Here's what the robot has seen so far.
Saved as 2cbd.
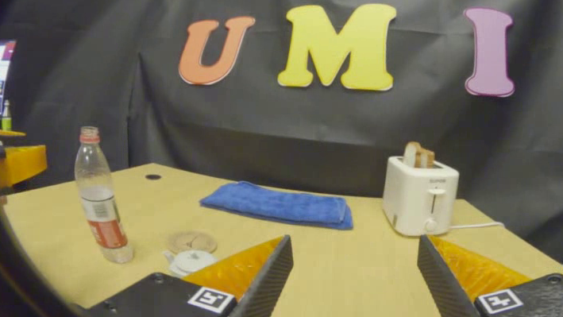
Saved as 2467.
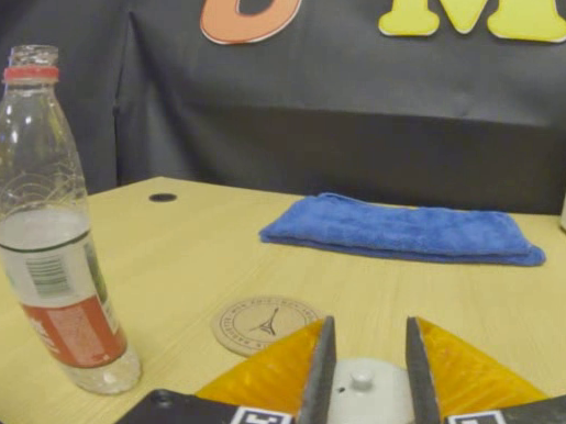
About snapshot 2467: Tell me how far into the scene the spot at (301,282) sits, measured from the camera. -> 0.374 m
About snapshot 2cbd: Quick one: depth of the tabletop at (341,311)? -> 0.270 m
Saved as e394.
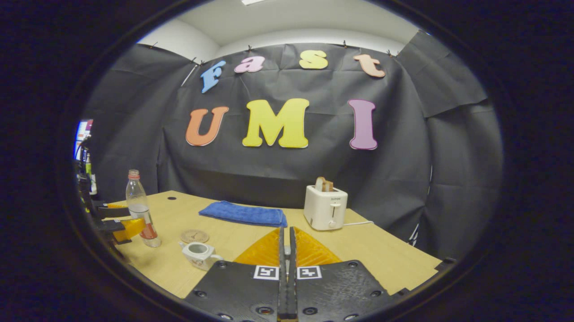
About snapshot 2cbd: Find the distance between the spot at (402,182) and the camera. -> 0.477 m
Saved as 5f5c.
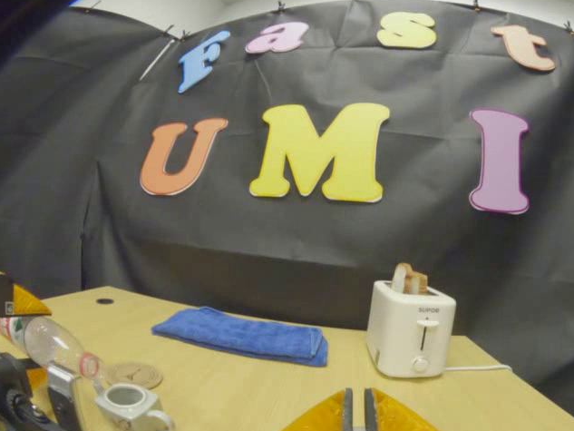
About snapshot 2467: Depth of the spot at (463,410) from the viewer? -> 0.074 m
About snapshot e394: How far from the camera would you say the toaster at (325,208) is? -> 0.463 m
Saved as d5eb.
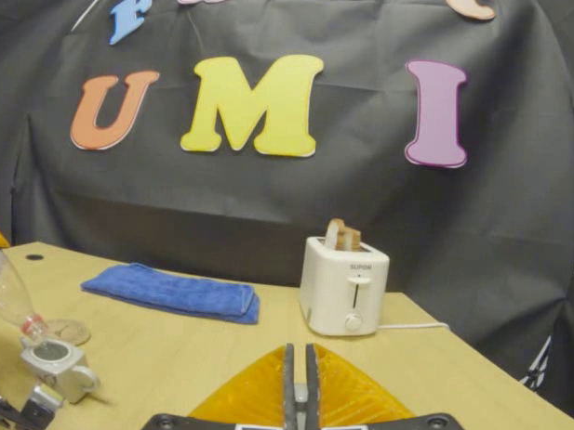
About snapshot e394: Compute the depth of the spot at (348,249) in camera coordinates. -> 0.326 m
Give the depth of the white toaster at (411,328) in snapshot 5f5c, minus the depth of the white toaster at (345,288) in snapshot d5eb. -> -0.062 m
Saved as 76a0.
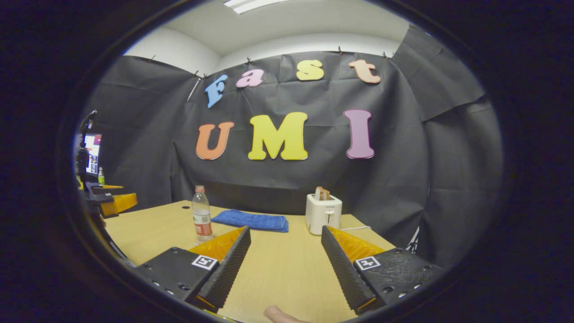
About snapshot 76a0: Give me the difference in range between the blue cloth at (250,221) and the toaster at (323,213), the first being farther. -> 0.107 m
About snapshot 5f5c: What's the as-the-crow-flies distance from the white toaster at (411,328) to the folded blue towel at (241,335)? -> 0.335 m
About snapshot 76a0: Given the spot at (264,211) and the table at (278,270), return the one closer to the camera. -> the table at (278,270)
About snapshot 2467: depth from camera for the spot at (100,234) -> 0.486 m
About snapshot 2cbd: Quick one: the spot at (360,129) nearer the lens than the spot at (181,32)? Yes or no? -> yes
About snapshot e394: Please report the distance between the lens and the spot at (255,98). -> 0.795 m
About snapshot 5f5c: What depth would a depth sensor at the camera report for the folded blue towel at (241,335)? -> 0.540 m
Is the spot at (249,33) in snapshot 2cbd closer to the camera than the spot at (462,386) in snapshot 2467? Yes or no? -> no
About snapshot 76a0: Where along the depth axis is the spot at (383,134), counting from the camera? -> 0.656 m
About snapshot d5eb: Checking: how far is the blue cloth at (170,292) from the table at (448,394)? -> 0.521 m
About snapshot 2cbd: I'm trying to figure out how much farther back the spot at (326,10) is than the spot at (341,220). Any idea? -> 0.160 m
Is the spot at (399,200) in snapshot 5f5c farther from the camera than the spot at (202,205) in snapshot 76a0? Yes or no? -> yes
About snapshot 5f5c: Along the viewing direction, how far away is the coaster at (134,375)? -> 0.341 m
